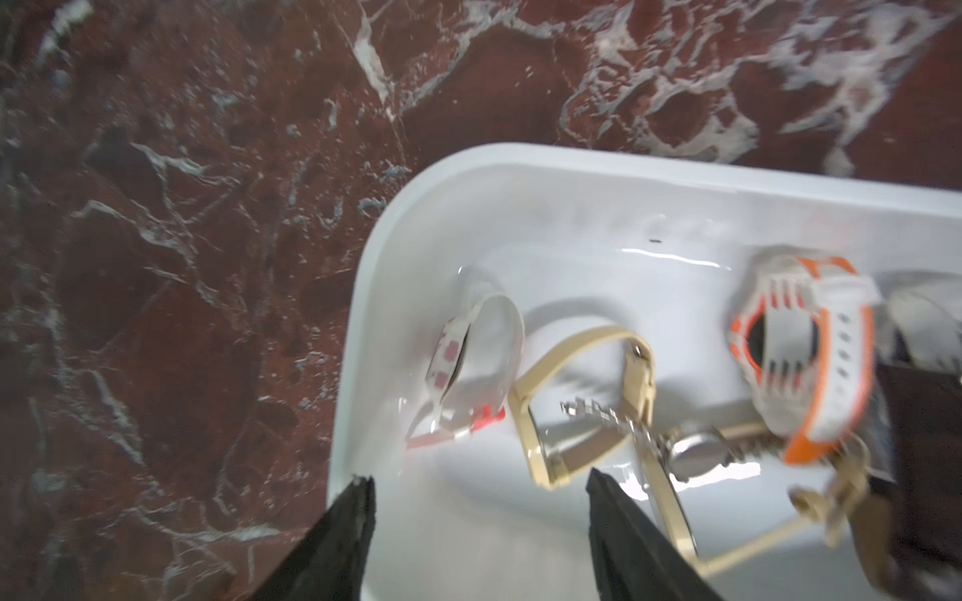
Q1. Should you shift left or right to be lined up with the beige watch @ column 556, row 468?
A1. right

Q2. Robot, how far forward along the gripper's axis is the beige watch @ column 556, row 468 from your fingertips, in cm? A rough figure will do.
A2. 4

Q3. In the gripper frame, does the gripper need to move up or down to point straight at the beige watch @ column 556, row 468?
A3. down

